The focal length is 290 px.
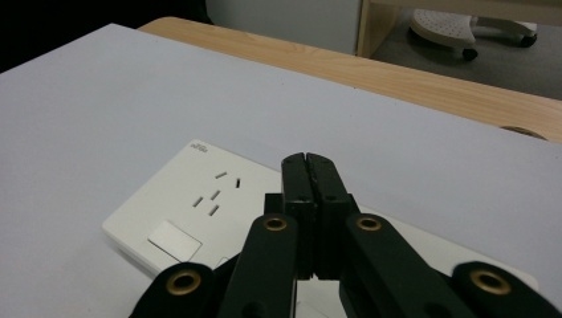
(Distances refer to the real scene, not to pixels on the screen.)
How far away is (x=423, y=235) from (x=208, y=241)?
0.369 ft

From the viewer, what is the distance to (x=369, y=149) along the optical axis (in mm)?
226

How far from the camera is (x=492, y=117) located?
10.66 inches

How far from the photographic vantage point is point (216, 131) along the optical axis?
10.02 inches

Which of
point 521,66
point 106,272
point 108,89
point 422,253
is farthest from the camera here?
point 521,66

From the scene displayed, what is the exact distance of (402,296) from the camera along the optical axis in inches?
1.90

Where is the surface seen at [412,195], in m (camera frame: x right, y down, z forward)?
(0.089, 0.025, 0.194)

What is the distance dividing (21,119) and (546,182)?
45.7cm

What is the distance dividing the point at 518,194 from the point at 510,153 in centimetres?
3.9

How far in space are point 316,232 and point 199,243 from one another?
3.81 inches

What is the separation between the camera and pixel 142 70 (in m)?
0.34

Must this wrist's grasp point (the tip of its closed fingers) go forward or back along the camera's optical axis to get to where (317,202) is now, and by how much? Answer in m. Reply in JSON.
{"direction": "back", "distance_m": 0.036}

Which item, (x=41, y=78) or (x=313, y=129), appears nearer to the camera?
(x=313, y=129)

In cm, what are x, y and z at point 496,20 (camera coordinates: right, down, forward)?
(116.9, -74.9, 154.8)

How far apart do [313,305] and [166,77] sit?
291 mm

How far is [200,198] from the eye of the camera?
0.573 feet

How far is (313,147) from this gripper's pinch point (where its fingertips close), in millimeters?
122

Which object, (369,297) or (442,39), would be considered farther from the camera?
(442,39)

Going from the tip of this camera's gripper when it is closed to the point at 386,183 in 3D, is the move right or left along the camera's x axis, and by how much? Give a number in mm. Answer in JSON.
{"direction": "right", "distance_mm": 66}

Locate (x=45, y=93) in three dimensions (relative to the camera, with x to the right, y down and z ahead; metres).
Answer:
(-0.266, -0.074, 0.324)

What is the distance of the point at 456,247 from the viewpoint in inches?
5.60

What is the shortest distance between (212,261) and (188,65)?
0.26 meters

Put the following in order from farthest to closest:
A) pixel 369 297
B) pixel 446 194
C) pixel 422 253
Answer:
1. pixel 446 194
2. pixel 422 253
3. pixel 369 297

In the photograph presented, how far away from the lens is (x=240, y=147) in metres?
0.24

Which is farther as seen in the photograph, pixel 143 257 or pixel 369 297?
pixel 143 257

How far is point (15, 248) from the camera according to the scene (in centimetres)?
18.9

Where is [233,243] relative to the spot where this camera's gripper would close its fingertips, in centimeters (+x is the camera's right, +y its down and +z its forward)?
(-3.4, 3.8, 4.0)
